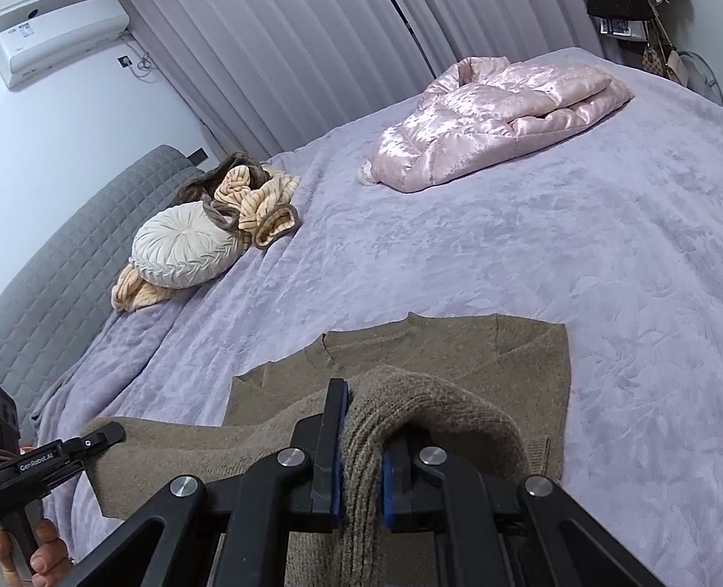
farther item, the point at 150,213 vs the point at 441,106: The point at 150,213.
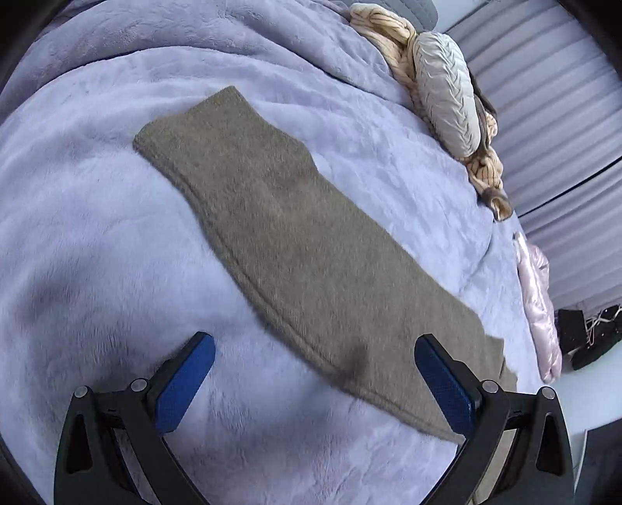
farther item, the point at 345,380 vs the point at 119,334: The point at 345,380.
